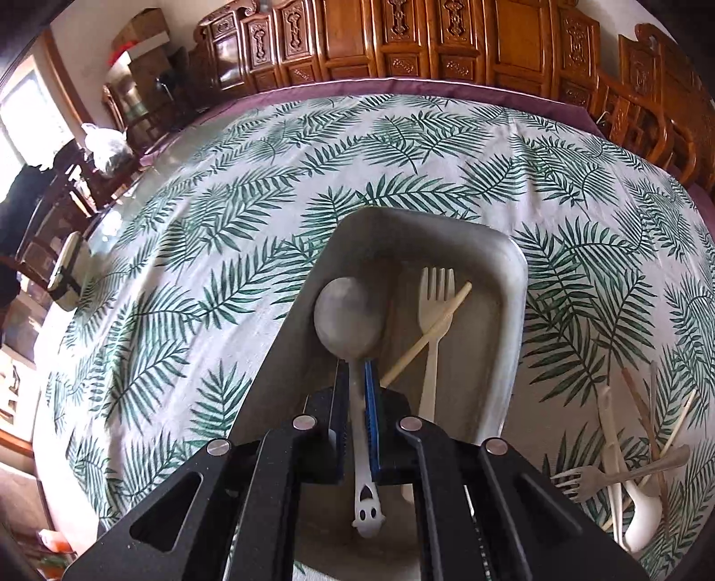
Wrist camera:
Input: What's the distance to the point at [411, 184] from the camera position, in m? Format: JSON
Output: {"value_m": 0.266}
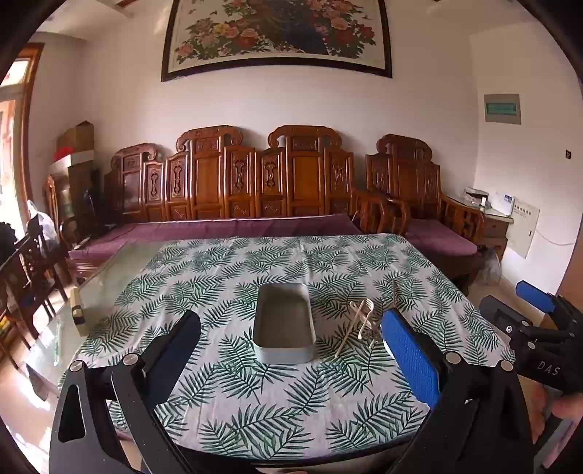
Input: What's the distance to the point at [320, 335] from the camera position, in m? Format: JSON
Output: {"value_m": 0.472}
